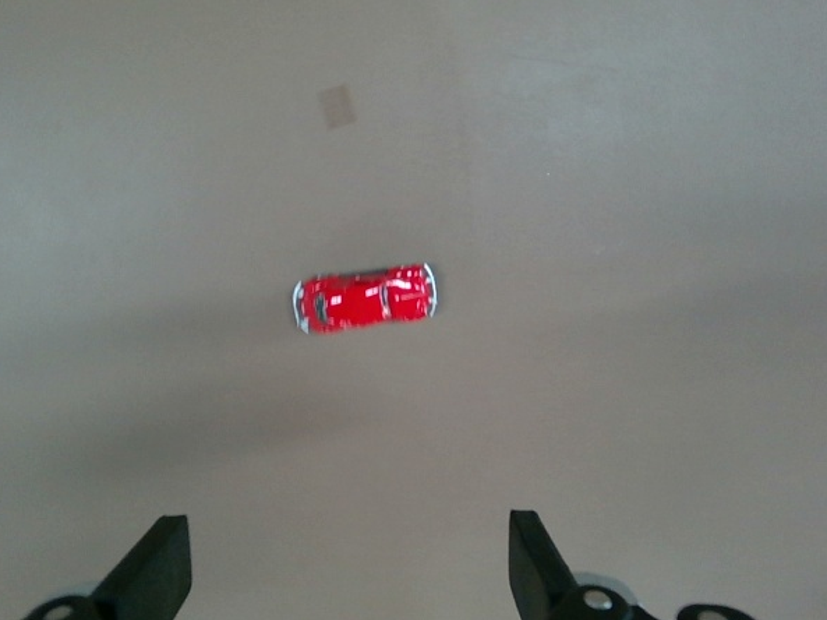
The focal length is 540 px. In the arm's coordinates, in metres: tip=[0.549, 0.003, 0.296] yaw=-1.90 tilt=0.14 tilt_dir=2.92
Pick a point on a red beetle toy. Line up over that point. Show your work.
Red beetle toy: at (364, 298)
Going straight down, the gripper lands at: (367, 319)
Error right in the picture ≈ -0.003 m
Error up in the picture ≈ 0.017 m
Picture right, in the arm's axes = (cos(yaw), sin(yaw)) = (cos(-1.90), sin(-1.90)) = (-0.323, -0.946)
Picture up, in the arm's axes = (-sin(yaw), cos(yaw)) = (0.946, -0.323)
Move = error right × picture right + error up × picture up = -0.003 × (-0.323, -0.946) + 0.017 × (0.946, -0.323) = (0.017, -0.003) m
Goal = tip + move = (0.549, 0.003) + (0.017, -0.003) = (0.566, 0.000) m
Length of the move = √(0.017² + (-0.003)²) = 0.017 m
Lined up already (within 0.02 m)? 0.017 < 0.02, so yes
